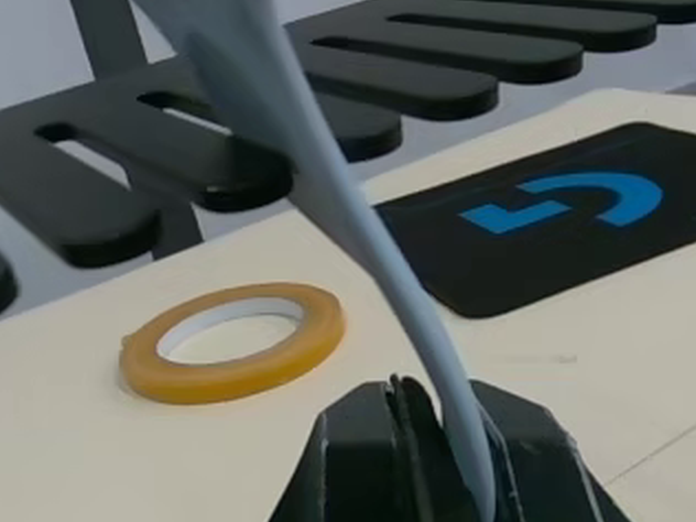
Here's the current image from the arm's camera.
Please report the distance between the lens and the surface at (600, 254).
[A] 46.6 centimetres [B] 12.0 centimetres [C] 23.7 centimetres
A
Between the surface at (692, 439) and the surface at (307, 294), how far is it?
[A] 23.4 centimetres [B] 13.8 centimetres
A
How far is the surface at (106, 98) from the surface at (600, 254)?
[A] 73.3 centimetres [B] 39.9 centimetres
B
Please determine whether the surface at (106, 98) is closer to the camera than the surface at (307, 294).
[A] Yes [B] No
A
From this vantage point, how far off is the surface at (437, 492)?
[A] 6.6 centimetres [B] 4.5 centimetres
A
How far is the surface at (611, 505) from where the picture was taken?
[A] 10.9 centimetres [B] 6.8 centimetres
B
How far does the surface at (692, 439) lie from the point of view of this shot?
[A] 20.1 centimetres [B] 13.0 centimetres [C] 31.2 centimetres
C
